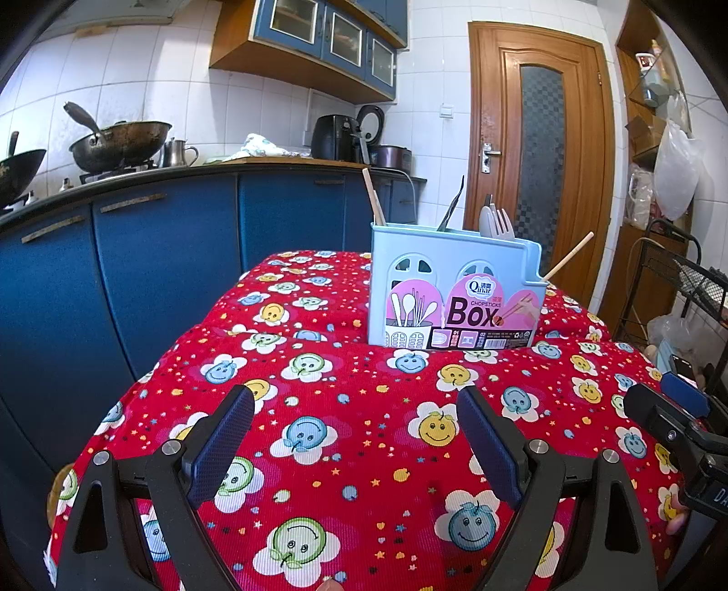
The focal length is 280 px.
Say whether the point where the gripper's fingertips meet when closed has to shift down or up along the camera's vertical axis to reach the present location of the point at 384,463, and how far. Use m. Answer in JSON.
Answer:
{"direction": "down", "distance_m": 0.054}

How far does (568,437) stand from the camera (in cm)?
14.7

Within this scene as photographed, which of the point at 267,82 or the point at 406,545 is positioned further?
the point at 267,82

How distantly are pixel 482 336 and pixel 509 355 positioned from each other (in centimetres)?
3.4

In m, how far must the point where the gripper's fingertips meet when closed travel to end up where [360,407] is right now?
0.065

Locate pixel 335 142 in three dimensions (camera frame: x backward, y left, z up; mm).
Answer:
(-1135, 104, 784)

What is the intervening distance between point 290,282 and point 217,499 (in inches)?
12.48

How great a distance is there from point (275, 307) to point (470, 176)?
148.7cm

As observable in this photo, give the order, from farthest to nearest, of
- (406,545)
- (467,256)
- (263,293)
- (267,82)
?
(267,82)
(263,293)
(467,256)
(406,545)

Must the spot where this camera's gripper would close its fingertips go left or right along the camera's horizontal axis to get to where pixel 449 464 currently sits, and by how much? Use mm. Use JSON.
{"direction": "right", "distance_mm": 55}

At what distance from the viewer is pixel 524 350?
0.258m

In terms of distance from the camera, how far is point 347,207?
1.033 m

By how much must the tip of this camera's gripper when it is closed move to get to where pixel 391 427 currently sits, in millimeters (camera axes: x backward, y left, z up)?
(-43, -23, -42)

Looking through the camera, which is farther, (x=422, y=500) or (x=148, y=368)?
(x=148, y=368)

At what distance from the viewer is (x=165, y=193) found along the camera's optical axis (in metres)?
0.466

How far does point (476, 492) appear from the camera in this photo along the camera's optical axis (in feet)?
0.402

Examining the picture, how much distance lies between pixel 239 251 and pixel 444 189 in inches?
50.85

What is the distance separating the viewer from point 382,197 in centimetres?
123.0

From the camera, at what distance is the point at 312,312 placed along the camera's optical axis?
0.320 metres

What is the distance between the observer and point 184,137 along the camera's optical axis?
2.628 ft

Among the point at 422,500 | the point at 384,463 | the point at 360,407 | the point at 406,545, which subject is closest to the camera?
the point at 406,545

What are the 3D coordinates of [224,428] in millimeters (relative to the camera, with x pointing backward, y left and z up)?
(-80, 44, -39)

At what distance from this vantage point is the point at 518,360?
237 mm

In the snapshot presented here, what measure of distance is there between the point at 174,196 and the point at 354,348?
547mm

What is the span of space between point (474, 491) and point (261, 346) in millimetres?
209

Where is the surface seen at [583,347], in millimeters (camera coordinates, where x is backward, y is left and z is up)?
(-254, -270, -43)
